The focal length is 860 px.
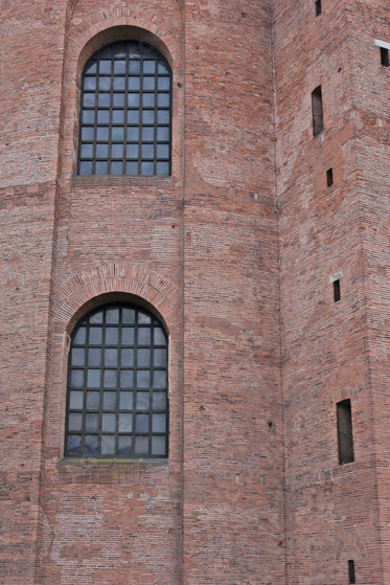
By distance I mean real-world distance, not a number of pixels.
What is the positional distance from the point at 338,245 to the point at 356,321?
148cm

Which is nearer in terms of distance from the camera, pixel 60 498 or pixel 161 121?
pixel 60 498

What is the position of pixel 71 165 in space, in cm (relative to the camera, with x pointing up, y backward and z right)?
(247, -1665, -241)

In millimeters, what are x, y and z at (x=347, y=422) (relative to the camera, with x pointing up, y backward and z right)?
(-2091, -13907, 2458)

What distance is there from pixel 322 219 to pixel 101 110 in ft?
17.5

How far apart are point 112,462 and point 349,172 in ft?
20.9

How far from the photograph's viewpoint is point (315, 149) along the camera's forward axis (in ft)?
51.2

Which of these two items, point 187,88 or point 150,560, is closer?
point 150,560

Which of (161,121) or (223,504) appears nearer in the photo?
(223,504)

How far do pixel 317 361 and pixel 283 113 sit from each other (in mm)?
5281

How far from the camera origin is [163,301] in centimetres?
1562

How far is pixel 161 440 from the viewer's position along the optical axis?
15322 mm

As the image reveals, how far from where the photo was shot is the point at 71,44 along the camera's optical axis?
17349mm

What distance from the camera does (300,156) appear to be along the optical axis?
1607 cm

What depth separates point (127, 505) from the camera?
1453 cm

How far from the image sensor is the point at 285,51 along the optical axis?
56.7 ft

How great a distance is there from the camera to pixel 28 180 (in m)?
16.3

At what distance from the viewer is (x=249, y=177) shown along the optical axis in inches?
657

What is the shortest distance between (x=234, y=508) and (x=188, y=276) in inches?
163

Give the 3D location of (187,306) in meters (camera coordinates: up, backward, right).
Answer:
(-0.24, -15.35, -0.13)

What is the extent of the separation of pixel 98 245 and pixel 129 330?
168 cm
